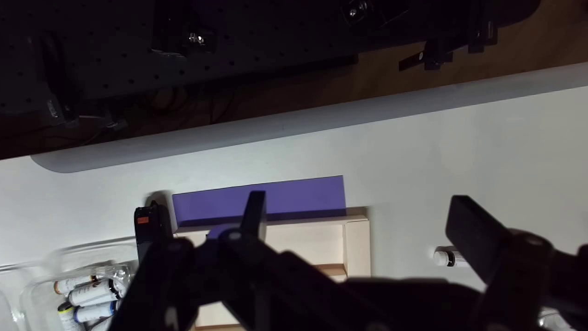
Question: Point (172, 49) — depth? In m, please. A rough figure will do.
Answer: 0.40 meters

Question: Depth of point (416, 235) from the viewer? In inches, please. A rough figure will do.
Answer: 21 inches

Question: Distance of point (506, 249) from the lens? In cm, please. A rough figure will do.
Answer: 11 centimeters

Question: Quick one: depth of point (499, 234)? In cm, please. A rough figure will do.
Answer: 13 centimeters

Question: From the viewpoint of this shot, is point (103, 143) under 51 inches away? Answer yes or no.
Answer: Yes

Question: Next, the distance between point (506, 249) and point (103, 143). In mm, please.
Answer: 559 millimeters

